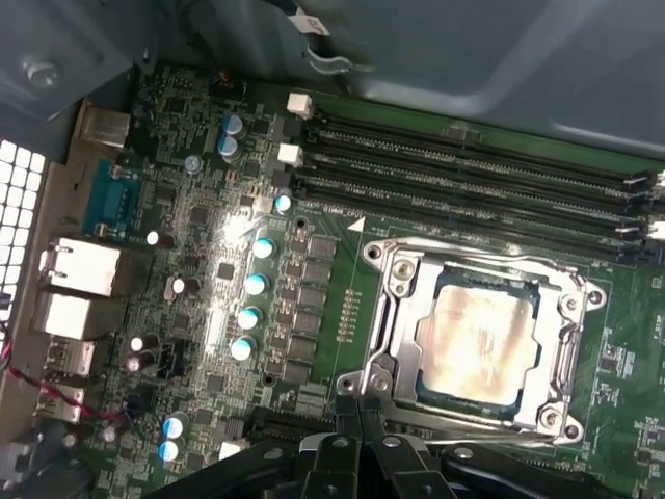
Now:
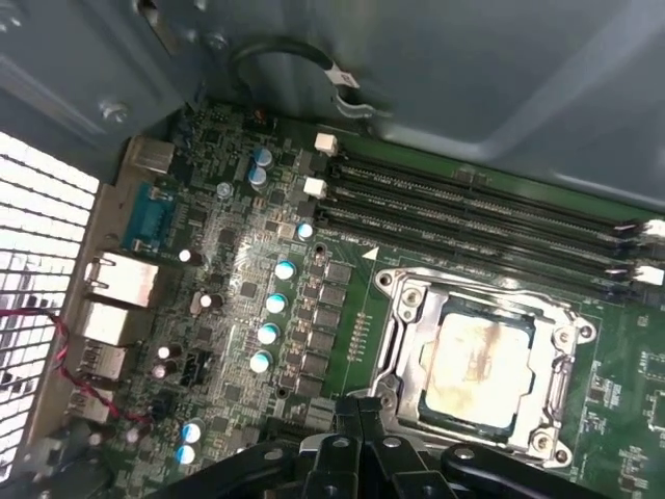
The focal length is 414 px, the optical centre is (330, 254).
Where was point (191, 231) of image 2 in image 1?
[160, 211]
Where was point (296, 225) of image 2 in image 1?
[274, 197]
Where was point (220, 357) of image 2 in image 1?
[200, 345]
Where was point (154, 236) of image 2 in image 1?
[119, 219]
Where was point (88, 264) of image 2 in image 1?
[43, 252]
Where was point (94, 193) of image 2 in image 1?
[39, 173]
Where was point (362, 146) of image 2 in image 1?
[341, 106]
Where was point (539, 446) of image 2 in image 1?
[548, 422]
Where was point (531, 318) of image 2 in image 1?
[535, 286]
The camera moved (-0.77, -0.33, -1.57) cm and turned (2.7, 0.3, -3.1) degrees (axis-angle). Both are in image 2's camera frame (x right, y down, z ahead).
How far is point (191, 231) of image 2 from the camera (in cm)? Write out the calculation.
Match in image 1: (160, 211)
Lens distortion: small
Corrected for the turn = (160, 211) rotated by (-2.7, -0.3, 3.1) degrees = (160, 221)
Shift in x = 160 - 191 = -31 px
Pixels from centre = 160 - 330 = -170 px
Depth = (focal length * move right - pixels from centre * move ahead) / shift = (414 * (-0.77) - (-170) * (-1.57)) / (-31) = (-318.78 - 266.9) / (-31) = -585.68 / (-31) = 18.9 cm
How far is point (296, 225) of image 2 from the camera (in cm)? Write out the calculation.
Match in image 1: (274, 197)
Lens distortion: small
Corrected for the turn = (274, 197) rotated by (-2.7, -0.3, 3.1) degrees = (275, 214)
Shift in x = 275 - 296 = -21 px
Pixels from centre = 275 - 330 = -55 px
Depth = (focal length * move right - pixels from centre * move ahead) / shift = (414 * (-0.77) - (-55) * (-1.57)) / (-21) = (-318.78 - 86.35) / (-21) = -405.13 / (-21) = 19.3 cm
